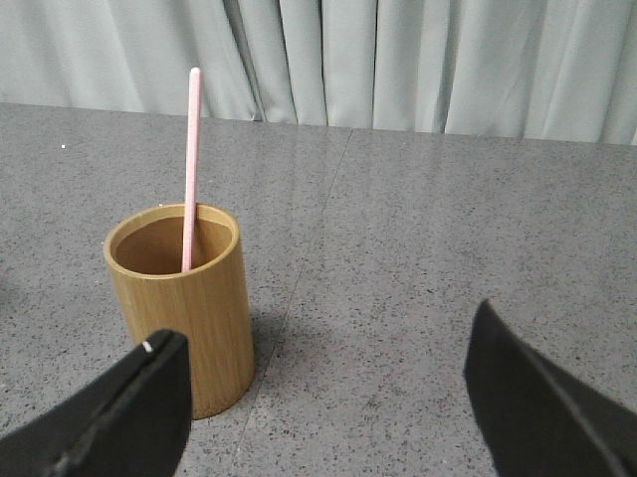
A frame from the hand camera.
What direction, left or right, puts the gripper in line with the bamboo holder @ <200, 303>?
Looks like left.

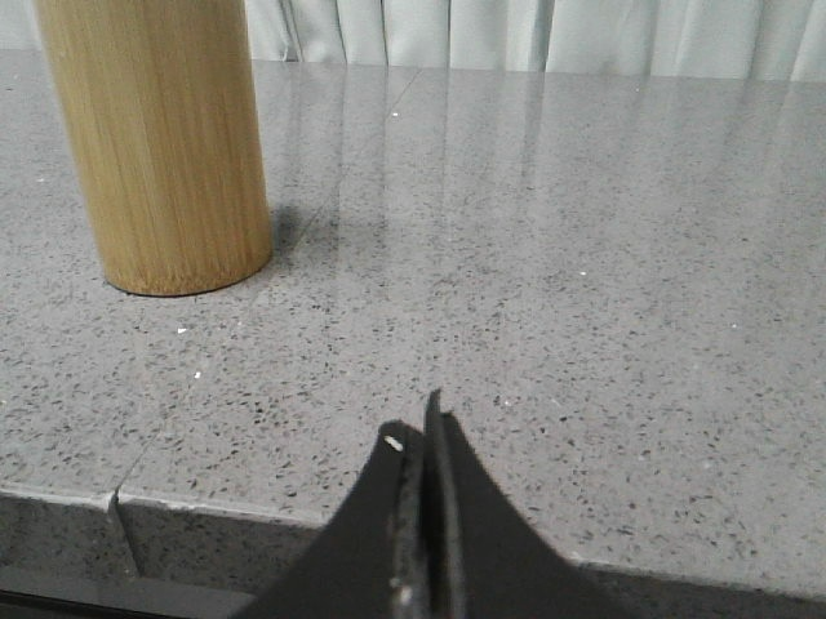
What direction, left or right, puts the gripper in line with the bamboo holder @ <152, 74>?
Looks like left.

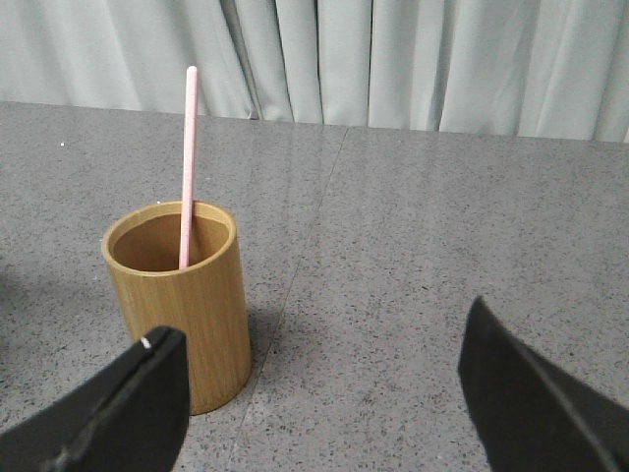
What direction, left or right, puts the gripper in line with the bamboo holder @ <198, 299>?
Looks like left.

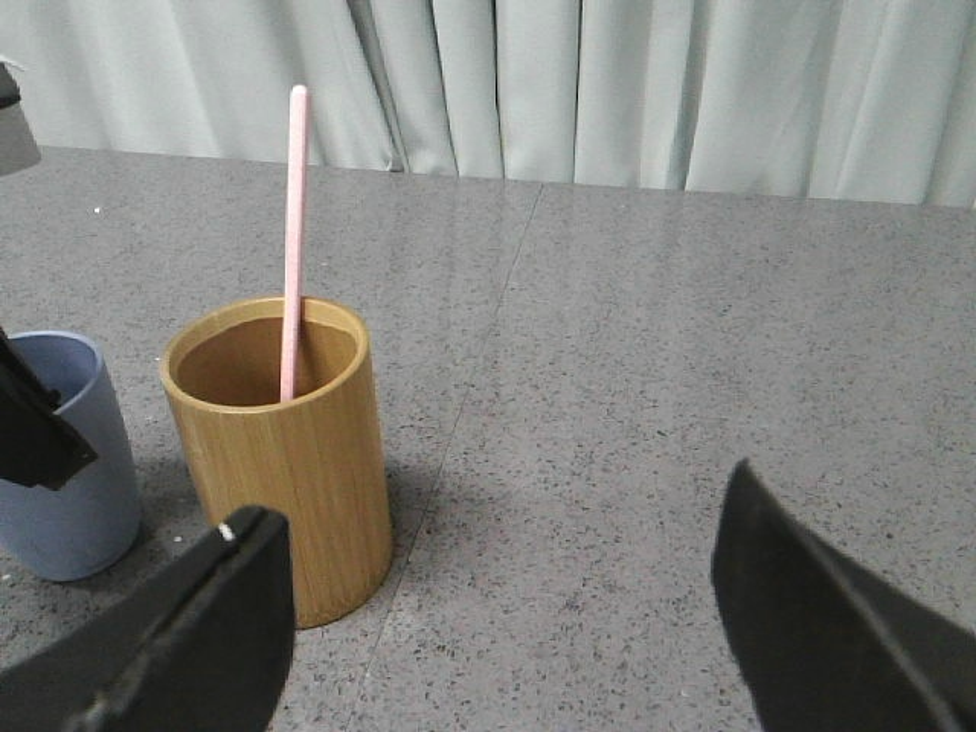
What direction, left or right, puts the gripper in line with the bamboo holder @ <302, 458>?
Looks like left.

